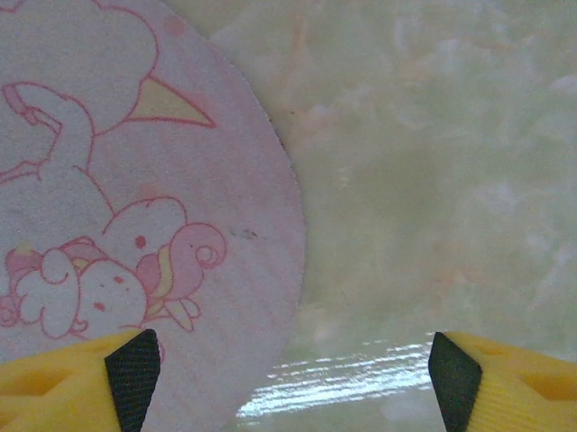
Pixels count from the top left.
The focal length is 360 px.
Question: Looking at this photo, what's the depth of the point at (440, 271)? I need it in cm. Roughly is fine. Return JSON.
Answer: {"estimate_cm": 13}

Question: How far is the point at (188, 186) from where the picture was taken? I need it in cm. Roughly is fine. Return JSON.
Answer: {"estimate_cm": 11}

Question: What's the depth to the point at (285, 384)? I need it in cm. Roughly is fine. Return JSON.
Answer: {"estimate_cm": 13}

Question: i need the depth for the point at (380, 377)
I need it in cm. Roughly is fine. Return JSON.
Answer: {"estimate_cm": 14}

